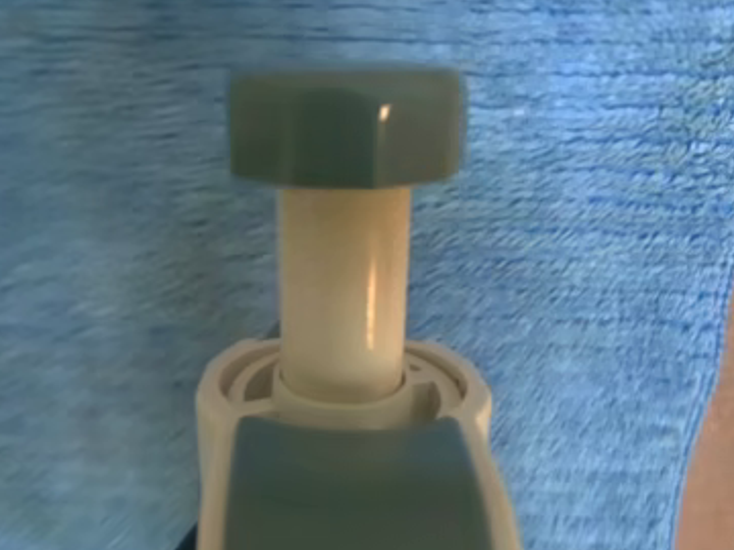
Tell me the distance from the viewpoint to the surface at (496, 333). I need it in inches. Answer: Approx. 7.0in.
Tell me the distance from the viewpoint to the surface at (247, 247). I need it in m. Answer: Approx. 0.169m.
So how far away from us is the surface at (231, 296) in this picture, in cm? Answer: Approx. 17.2cm.
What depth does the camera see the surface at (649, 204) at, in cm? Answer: Approx. 17.1cm.
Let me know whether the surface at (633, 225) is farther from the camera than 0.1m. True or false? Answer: True.
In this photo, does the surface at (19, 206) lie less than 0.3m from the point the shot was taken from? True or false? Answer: True.
